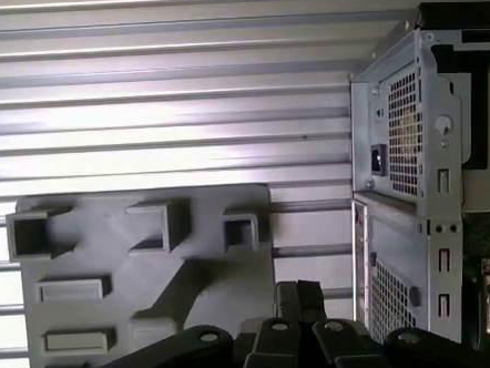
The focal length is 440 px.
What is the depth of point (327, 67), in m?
0.37
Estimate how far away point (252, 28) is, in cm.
36.6
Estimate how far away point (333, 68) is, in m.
0.37
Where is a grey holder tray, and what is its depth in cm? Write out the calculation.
Location: (125, 268)
Edges: (25, 293), (273, 279)
Apparent size = sqrt((273 - 25)^2 + (293 - 279)^2) = 248 px
Physical size: about 21.4 cm
Distance from the camera = focal length * physical size / apparent size = 440 * 21.4 / 248 = 38.0 cm
